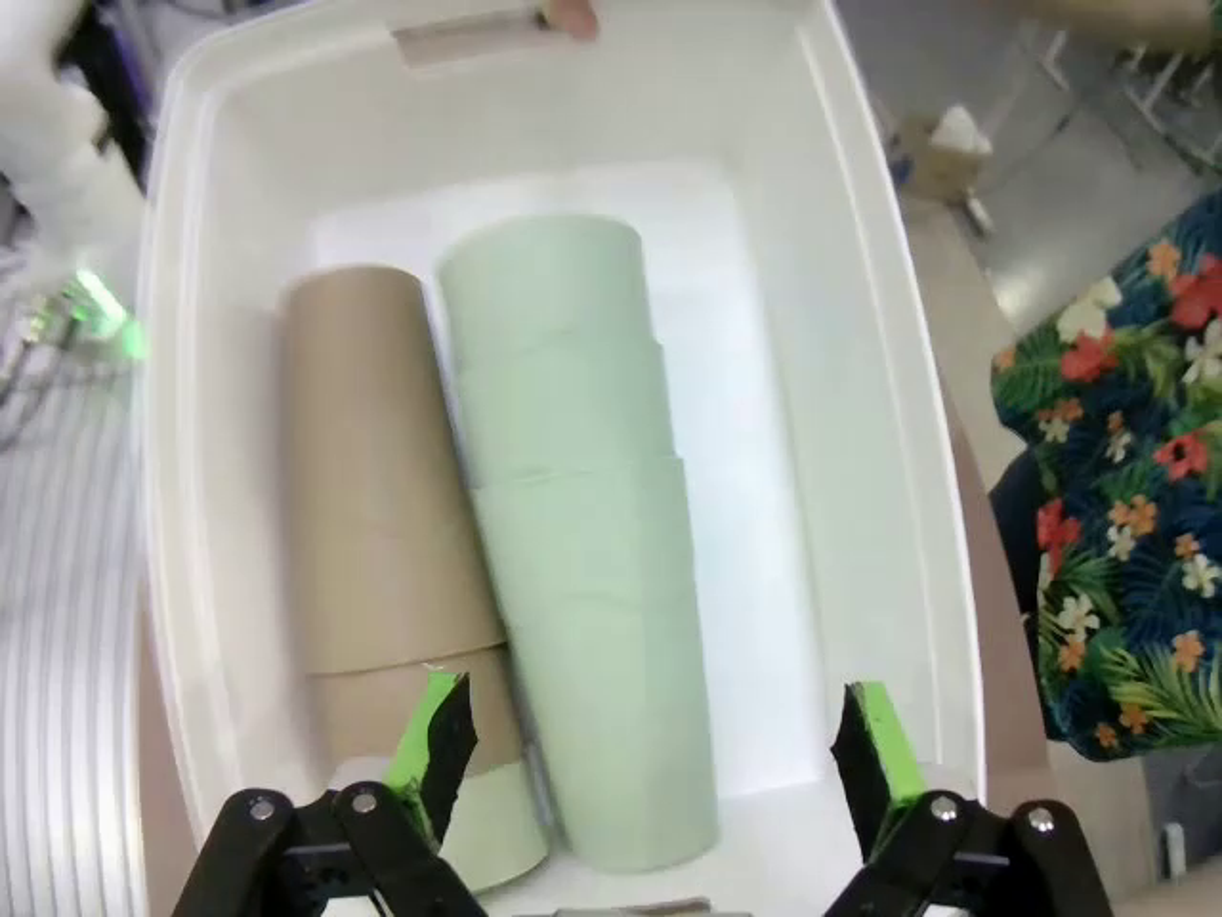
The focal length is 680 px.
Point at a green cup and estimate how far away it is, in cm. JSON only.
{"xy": [566, 405], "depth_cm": 21.2}
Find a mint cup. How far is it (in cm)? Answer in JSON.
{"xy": [527, 281], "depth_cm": 21.2}
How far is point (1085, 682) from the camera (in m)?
0.44
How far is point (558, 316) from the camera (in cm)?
21.2
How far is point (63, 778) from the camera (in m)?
0.41
